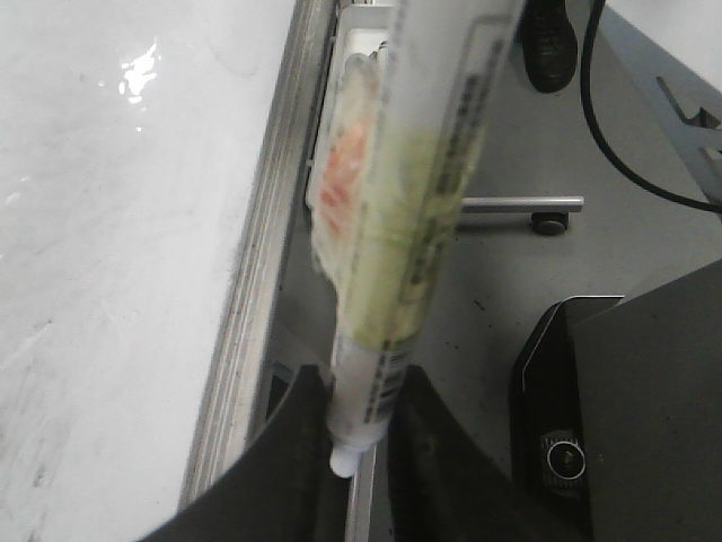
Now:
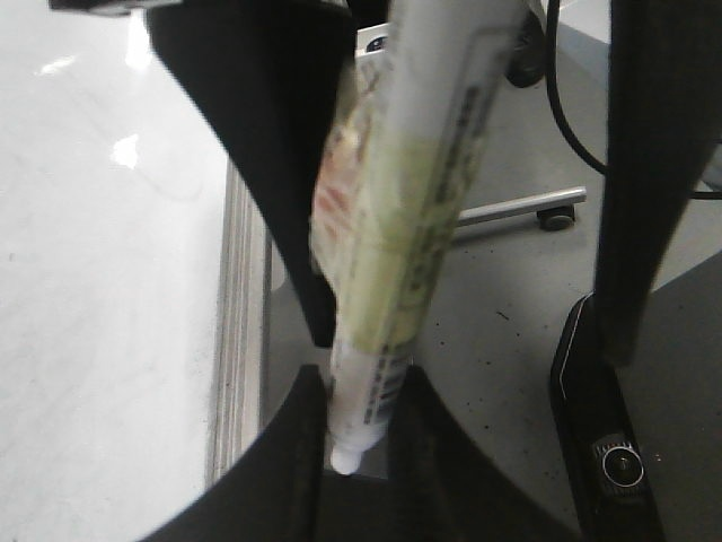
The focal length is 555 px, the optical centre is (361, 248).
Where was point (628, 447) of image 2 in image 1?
[575, 444]
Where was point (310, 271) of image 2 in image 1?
moved
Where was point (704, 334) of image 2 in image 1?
[671, 342]
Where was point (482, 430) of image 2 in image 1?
hidden
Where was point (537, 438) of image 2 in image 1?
[488, 425]
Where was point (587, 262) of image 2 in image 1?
[569, 270]
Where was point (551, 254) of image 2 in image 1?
[537, 257]
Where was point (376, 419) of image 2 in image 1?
moved
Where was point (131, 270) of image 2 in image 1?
[184, 121]
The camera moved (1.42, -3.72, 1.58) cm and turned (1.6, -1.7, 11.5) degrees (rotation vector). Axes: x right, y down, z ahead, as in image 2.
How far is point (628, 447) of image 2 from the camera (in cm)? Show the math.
Same point in image 1: (575, 444)
Lens distortion: small
Corrected for the turn = (575, 444) rotated by (-1.6, 1.7, -11.5) degrees = (633, 415)
Parallax in y = 415 - 447 = -32 px
Pixels from centre = 415 - 248 = 167 px
Depth = (focal length * move down - pixels from centre * move ahead) / parallax = (555 * (-3.72) - 167 * 1.58) / (-32) = (-2064.6 - 263.86) / (-32) = -2328.46 / (-32) = 72.8 cm
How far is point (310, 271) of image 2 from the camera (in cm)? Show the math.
Same point in image 1: it moved, so can't triangulate
Depth ~ 11.3 cm
